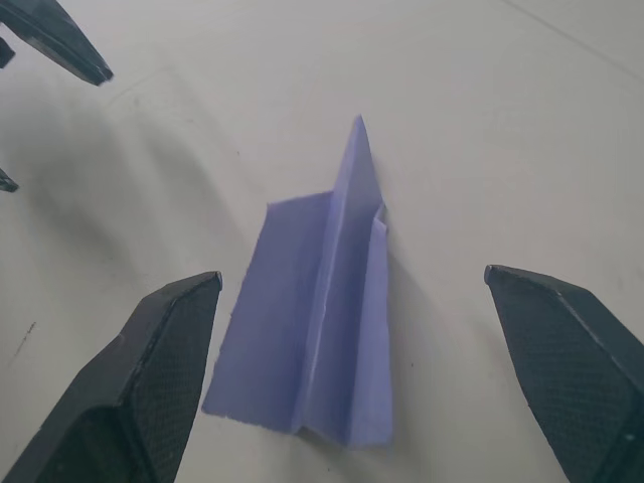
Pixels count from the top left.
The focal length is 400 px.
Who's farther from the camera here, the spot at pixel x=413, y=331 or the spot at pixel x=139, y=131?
spot at pixel x=139, y=131
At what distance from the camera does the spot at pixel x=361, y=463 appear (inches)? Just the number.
4.9
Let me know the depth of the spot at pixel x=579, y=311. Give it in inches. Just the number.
2.7
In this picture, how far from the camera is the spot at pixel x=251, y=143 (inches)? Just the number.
9.4
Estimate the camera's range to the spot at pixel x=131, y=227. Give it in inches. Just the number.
8.4
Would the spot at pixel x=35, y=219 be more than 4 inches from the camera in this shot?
yes
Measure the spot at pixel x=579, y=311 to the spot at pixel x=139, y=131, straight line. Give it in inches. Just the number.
10.5
